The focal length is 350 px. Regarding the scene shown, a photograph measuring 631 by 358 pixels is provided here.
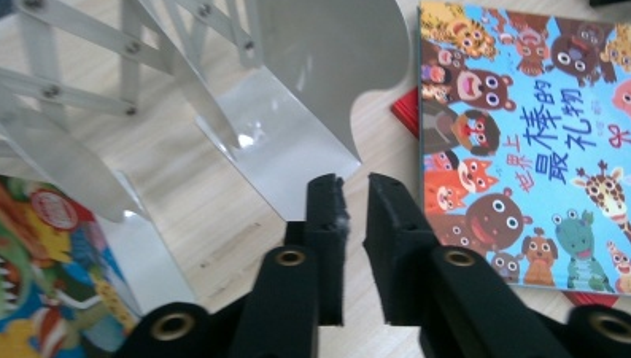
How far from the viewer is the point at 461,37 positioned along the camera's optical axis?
32.4 centimetres

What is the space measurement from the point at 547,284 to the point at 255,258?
0.223 meters

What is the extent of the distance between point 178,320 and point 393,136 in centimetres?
28.5

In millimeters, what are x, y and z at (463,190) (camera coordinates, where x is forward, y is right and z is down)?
(271, 118, 9)

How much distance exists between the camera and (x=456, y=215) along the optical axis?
264 millimetres

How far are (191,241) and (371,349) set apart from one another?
0.541 ft

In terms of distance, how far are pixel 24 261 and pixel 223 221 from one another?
0.417ft

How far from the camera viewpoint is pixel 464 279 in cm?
6.4

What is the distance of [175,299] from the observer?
26.6cm

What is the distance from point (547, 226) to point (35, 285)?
13.49 inches

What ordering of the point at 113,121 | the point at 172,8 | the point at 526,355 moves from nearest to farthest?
the point at 526,355 < the point at 172,8 < the point at 113,121

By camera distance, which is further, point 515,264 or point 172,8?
point 515,264

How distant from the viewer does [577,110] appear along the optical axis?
0.990 ft

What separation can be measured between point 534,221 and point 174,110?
1.049 feet

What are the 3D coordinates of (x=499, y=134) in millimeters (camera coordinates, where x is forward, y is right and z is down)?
(290, 157, -38)

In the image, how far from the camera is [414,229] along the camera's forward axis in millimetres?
78

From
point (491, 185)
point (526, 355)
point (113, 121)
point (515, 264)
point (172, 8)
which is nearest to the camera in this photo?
point (526, 355)

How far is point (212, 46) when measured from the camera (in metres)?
0.339

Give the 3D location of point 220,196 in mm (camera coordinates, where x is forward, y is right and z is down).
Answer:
(294, -80, 15)

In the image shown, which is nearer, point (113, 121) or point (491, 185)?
point (491, 185)

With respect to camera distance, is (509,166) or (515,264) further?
(509,166)

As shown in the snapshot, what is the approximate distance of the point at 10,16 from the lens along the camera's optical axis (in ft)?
1.115

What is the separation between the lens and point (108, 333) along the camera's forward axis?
214 millimetres
